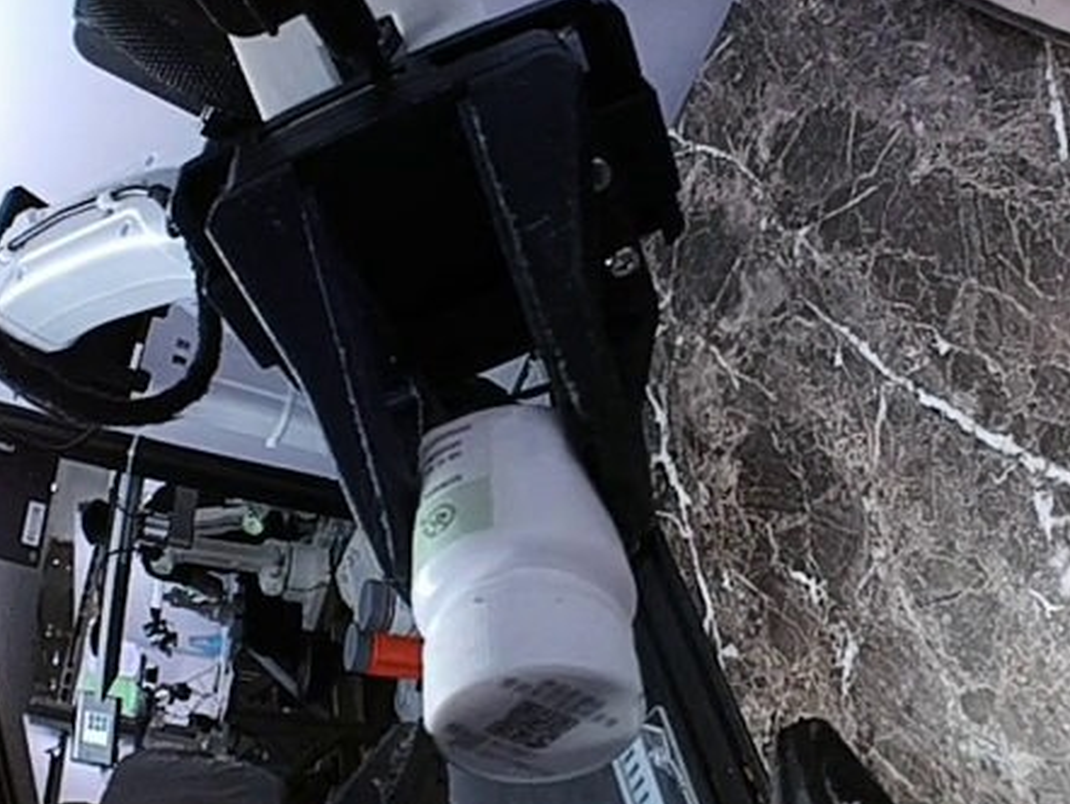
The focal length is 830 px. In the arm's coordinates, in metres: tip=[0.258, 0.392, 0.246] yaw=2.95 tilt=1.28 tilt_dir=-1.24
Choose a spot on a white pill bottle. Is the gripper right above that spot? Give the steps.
White pill bottle: pixel (524, 584)
Where the gripper would land: (609, 759)
Error right in the image ≈ 0.009 m, after correcting for the viewing angle (in raw pixels, the point is left of the landing spot)
Error up in the image ≈ 0.019 m
Image right, in the arm's axes = (cos(yaw), sin(yaw)) = (cos(2.95), sin(2.95)) = (-0.982, 0.190)
Image up, in the arm's axes = (-sin(yaw), cos(yaw)) = (-0.190, -0.982)
Move = error right × image right + error up × image up = 0.009 × (-0.982, 0.190) + 0.019 × (-0.190, -0.982) = (-0.012, -0.017) m
Goal = tip + move = (0.258, 0.392) + (-0.012, -0.017) = (0.246, 0.375) m
Distance to move = √((-0.012)² + (-0.017)²) = 0.021 m
Lined up (within 0.02 m)? 0.021 ≥ 0.02, so no
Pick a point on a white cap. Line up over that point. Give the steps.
White cap: pixel (536, 698)
Where the gripper would land: (609, 759)
Error right in the image ≈ 0.009 m, after correcting for the viewing angle (in raw pixels, the point is left of the landing spot)
Error up in the image ≈ 0.007 m
Image right, in the arm's axes = (cos(yaw), sin(yaw)) = (cos(2.95), sin(2.95)) = (-0.982, 0.190)
Image up, in the arm's axes = (-sin(yaw), cos(yaw)) = (-0.190, -0.982)
Move = error right × image right + error up × image up = 0.009 × (-0.982, 0.190) + 0.007 × (-0.190, -0.982) = (-0.010, -0.005) m
Goal = tip + move = (0.258, 0.392) + (-0.010, -0.005) = (0.248, 0.387) m
Distance to move = √((-0.010)² + (-0.005)²) = 0.011 m
Lined up to begin with (within 0.02 m)? 0.011 < 0.02, so yes
